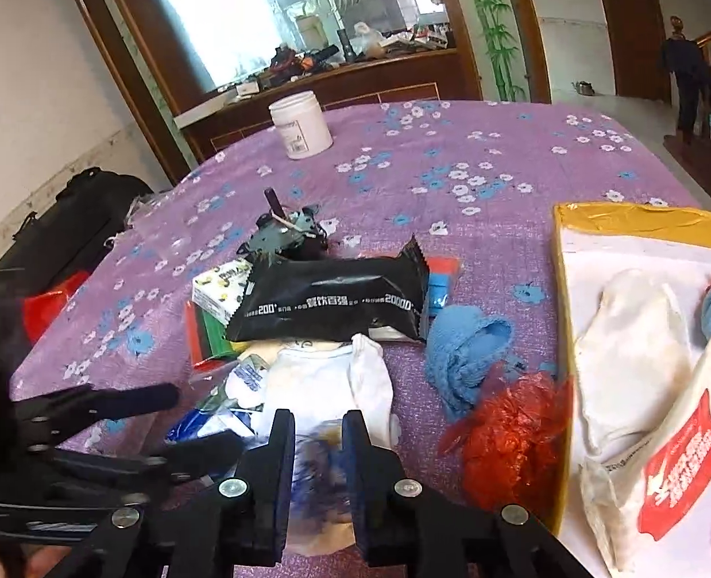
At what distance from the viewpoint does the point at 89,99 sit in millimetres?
1247

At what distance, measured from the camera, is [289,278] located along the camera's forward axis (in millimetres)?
214

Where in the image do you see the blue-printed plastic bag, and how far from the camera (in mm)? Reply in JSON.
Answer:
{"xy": [319, 465], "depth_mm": 129}

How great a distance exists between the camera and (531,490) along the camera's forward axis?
0.111 metres

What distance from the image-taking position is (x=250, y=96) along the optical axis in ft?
3.980

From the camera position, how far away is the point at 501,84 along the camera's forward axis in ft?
3.599

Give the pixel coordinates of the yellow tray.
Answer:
[652, 218]

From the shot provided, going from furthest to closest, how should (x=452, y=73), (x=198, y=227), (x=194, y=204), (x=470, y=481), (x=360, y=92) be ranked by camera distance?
(x=360, y=92) > (x=452, y=73) > (x=194, y=204) > (x=198, y=227) > (x=470, y=481)

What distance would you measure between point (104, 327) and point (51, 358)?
11.5 cm

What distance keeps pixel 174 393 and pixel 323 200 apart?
0.966 ft

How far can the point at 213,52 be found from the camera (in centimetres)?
131.8

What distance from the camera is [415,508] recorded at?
6.8 centimetres

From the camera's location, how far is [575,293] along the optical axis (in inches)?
8.49

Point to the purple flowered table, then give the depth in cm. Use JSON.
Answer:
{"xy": [434, 184], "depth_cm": 39.4}

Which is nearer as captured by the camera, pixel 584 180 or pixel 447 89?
pixel 584 180

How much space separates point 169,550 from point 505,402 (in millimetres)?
131

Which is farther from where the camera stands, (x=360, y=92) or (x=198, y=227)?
(x=360, y=92)

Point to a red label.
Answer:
(681,454)

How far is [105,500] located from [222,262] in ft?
1.053

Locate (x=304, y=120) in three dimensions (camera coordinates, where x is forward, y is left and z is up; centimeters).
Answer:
(54.3, 7.8, 28.5)

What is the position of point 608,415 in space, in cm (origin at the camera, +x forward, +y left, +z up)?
(14.0, -13.4, -5.9)

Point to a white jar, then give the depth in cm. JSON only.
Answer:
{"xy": [302, 126], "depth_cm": 54.7}

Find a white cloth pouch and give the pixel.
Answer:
[629,356]
